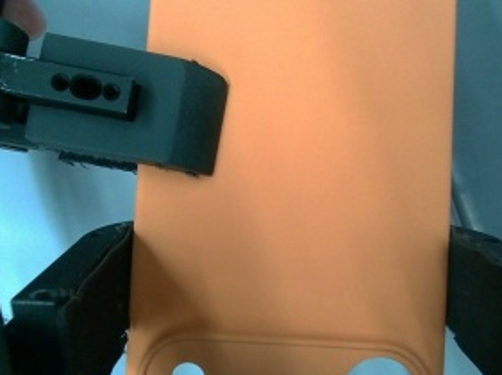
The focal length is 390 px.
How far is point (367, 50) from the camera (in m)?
0.080
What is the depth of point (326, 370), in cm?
8.2
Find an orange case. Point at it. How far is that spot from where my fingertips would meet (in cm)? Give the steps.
Where the fingertips would meet: pixel (278, 244), depth: about 11.2 cm
Orange case: pixel (292, 252), depth: about 8.1 cm
Ahead = object depth - fingertip depth = 8.1 - 11.2 = -3.1 cm
Right of the fingertips: about 0.0 cm
Down from the fingertips: about 0.0 cm
Distance = sqrt(ahead^2 + right^2 + down^2) = sqrt((-3.1)^2 + 0.0^2 + 0.0^2) = 3.1 cm
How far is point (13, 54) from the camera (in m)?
0.075
